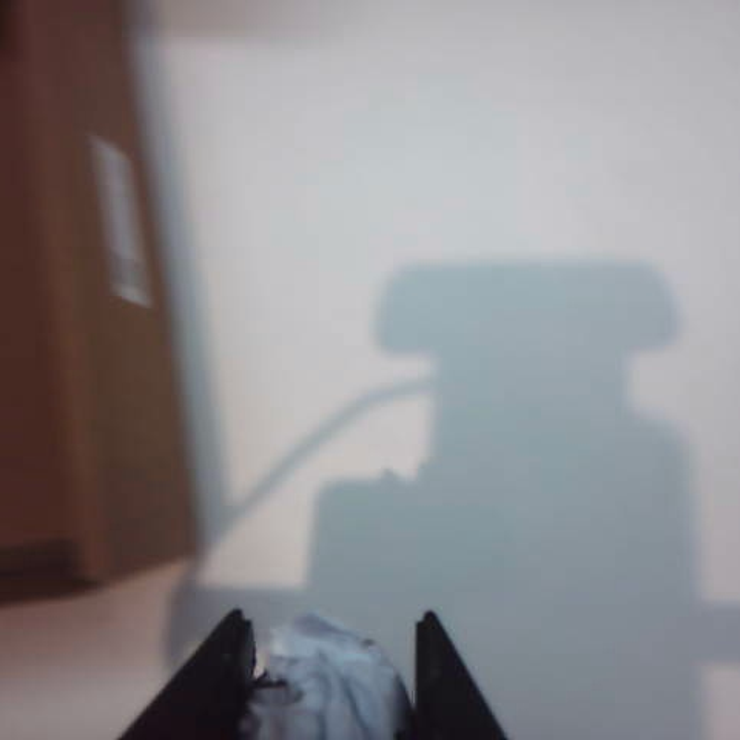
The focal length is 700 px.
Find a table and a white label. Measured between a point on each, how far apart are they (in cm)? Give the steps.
Table: pixel (548, 464), depth ≈ 20.3 cm
White label: pixel (122, 215), depth ≈ 18.9 cm
Offset in the image plane ≈ 13.6 cm
Depth offset = 20.3 - 18.9 = 1.4 cm
Straight-line distance = sqrt(offset in the image plane^2 + depth offset^2) = sqrt(13.6^2 + 1.4^2) = 13.7 cm
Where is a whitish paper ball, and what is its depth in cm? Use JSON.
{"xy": [324, 688], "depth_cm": 8.9}
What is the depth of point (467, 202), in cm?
21.2
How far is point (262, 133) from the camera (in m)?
0.219
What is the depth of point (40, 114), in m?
0.158
